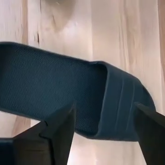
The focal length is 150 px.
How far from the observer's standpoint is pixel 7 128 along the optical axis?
0.18 m

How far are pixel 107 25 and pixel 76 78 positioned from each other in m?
0.11

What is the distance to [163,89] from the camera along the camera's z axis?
0.26 meters

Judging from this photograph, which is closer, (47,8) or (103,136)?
(103,136)

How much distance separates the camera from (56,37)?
205mm

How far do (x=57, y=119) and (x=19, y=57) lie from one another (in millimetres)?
110

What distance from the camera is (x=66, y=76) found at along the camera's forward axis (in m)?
0.17

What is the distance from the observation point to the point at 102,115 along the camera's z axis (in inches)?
6.21

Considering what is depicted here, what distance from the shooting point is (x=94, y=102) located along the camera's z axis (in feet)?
0.58

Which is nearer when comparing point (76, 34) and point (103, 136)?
point (103, 136)

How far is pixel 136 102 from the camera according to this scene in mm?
180

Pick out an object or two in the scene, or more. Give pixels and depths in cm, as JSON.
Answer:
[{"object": "strap", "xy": [122, 107], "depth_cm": 16.9}]

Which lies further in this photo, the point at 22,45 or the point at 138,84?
the point at 138,84

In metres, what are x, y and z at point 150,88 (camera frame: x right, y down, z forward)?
(0.118, 0.011, 0.251)

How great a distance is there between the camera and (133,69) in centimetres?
24.2

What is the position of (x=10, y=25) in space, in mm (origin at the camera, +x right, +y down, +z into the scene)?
(-88, -71, 189)

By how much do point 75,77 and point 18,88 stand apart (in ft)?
0.20

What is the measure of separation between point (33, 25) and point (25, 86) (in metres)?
0.09
